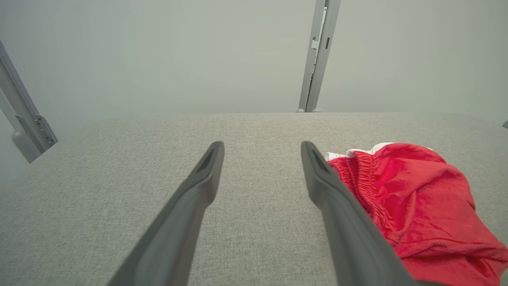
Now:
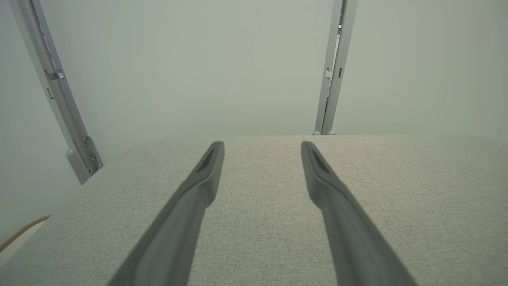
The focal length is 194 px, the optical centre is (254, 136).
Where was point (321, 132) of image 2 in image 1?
[305, 110]
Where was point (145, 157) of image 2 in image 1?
[93, 140]
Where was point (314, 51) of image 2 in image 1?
[299, 16]
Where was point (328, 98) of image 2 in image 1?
[313, 72]
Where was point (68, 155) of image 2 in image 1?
[14, 137]
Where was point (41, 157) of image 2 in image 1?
out of view
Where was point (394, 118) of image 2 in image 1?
[381, 95]
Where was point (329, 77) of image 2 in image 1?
[315, 48]
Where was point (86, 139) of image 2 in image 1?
[39, 119]
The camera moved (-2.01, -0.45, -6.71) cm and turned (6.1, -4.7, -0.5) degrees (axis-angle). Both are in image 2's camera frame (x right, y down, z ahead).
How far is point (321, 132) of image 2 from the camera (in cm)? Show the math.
Match in image 1: (305, 110)
Lens distortion: small
With the camera's turn undone = (305, 110) rotated by (-6.1, 4.7, 0.5) degrees = (322, 131)
Shift in x = 322 − 321 = 1 px, too small to triangulate
Depth by eye ≈ 83.6 cm
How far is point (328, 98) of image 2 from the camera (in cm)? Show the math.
Match in image 1: (313, 72)
Lens distortion: small
With the camera's turn undone = (313, 72) rotated by (-6.1, 4.7, 0.5) degrees = (329, 93)
Shift in y = 93 − 98 = -5 px, too small to triangulate
Depth by eye ≈ 76.6 cm
